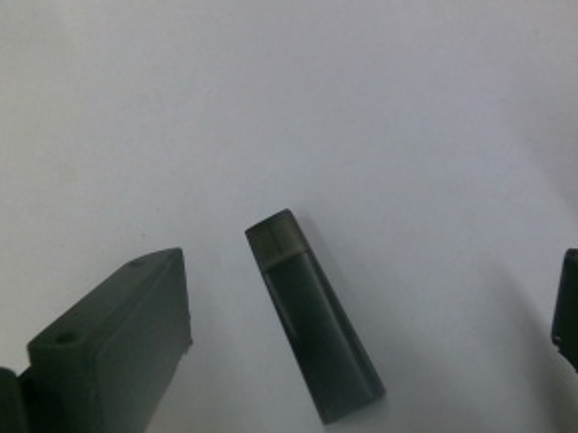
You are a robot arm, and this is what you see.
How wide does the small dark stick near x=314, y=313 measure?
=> 0.016 m
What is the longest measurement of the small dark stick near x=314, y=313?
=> 0.060 m
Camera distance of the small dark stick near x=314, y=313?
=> 0.121 m
